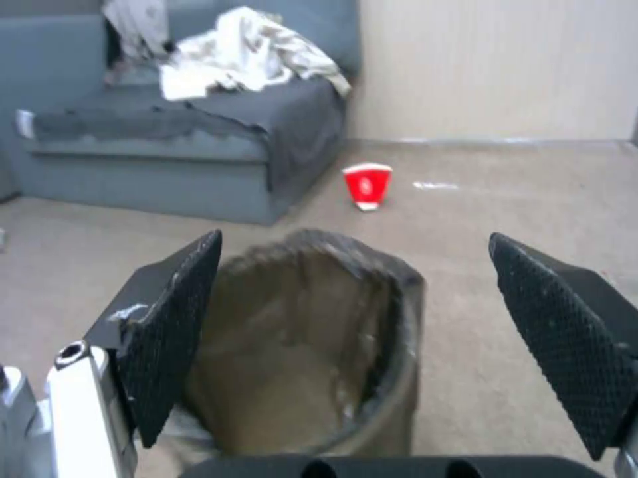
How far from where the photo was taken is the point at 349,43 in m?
1.35

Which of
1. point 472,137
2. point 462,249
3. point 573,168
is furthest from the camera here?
point 472,137

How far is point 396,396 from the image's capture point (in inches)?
10.72

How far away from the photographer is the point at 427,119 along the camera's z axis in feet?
4.74

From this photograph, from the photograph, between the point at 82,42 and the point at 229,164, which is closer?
the point at 229,164

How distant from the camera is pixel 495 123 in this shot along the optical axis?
53.51 inches

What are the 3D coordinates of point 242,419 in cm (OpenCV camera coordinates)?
(-9.8, 17.3, 42.3)

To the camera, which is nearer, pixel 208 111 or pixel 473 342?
pixel 473 342

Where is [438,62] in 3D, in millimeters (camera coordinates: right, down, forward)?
(505, -568, 1354)

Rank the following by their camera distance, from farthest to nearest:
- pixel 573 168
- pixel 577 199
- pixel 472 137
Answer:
pixel 472 137 → pixel 573 168 → pixel 577 199

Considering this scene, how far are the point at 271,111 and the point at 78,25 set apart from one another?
121.8 centimetres

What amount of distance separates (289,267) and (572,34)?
1374mm

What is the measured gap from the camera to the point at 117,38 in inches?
63.44

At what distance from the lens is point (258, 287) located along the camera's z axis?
0.40 m

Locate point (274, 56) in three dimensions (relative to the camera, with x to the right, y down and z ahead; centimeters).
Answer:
(-16.2, -52.6, 121.4)

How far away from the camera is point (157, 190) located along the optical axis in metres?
1.17

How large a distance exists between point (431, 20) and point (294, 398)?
1299 mm

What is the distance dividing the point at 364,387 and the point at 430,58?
4.131 feet

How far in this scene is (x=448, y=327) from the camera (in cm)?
65.4

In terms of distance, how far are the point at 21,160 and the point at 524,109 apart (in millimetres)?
2165

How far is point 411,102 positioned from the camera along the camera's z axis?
144.2 centimetres

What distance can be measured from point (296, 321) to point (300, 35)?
3.672 feet

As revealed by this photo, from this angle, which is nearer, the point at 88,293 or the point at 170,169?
the point at 88,293
